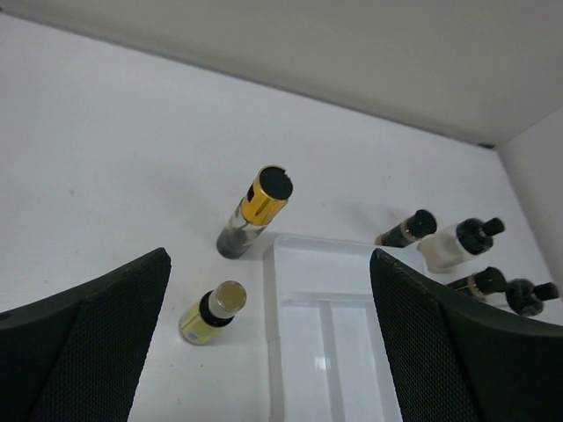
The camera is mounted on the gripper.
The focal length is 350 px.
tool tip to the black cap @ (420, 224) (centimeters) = 41.8
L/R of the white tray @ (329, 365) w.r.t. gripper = right
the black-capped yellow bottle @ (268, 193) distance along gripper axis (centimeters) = 14.6
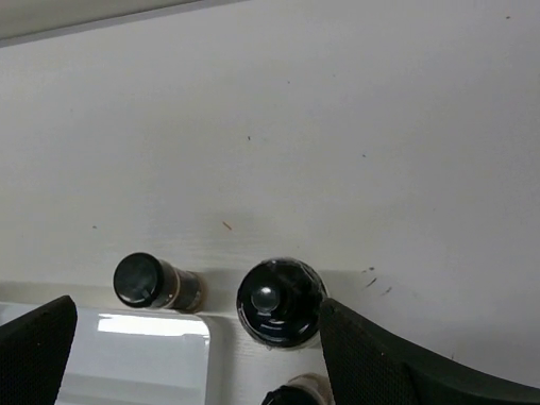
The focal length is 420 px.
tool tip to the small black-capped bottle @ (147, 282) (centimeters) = 15.8
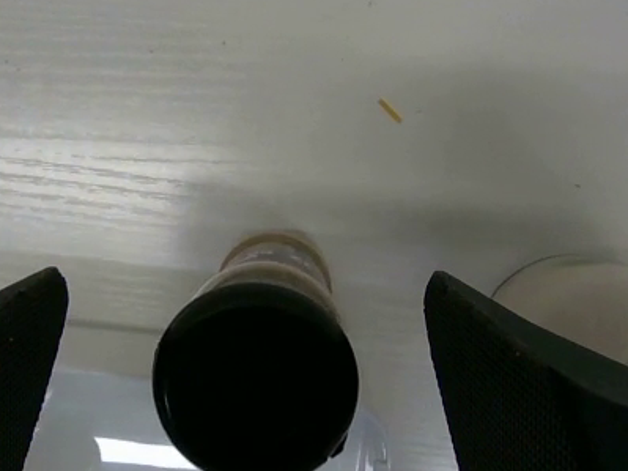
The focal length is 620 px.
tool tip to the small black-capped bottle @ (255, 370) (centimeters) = 3.4
